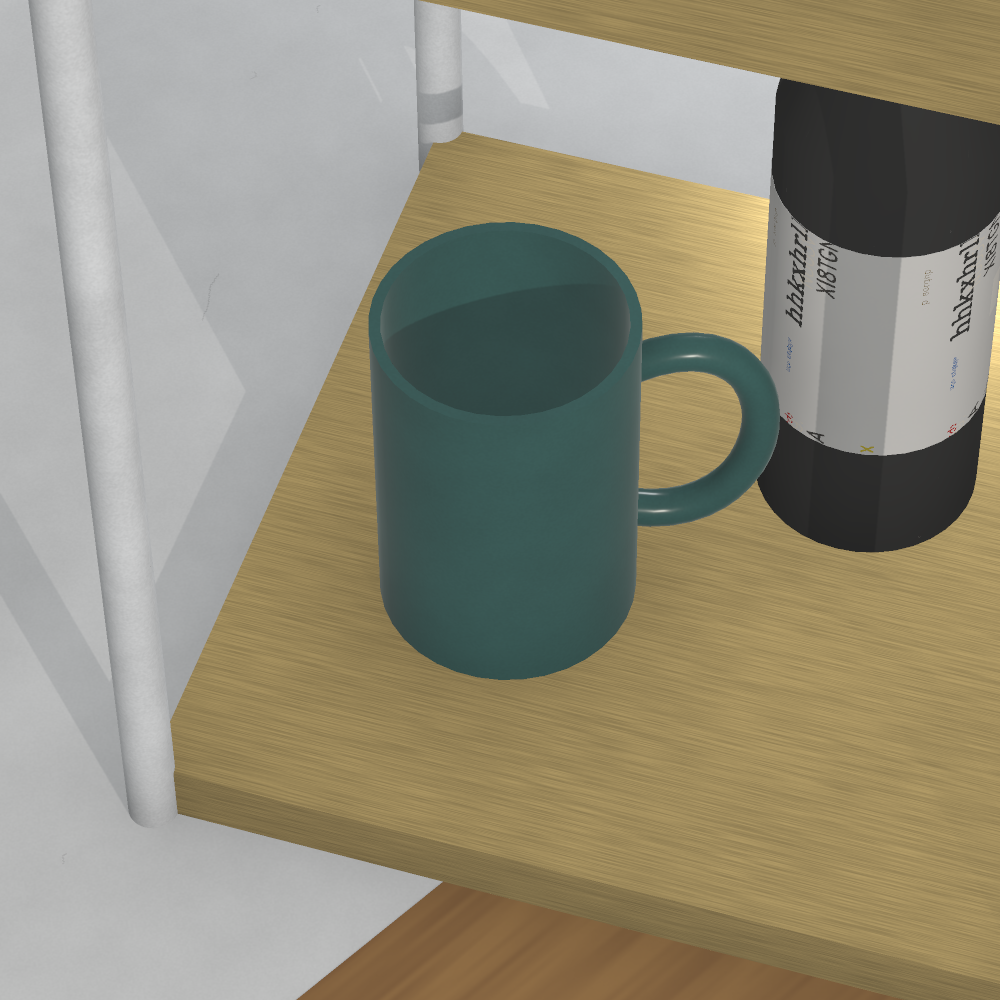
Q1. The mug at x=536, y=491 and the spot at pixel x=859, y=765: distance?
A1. Approximately 0.115m.

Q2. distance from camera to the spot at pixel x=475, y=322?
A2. Approximately 1.132m.

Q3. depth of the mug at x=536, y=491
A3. Approximately 1.086m.

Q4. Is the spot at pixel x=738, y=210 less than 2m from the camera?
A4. Yes.

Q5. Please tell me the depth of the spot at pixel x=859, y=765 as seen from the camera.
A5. Approximately 1.125m.

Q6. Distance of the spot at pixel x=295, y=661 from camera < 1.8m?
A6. Yes.

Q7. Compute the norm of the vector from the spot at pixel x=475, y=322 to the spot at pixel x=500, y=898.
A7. Approximately 0.148m.

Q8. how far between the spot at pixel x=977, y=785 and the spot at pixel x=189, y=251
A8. Approximately 0.295m.

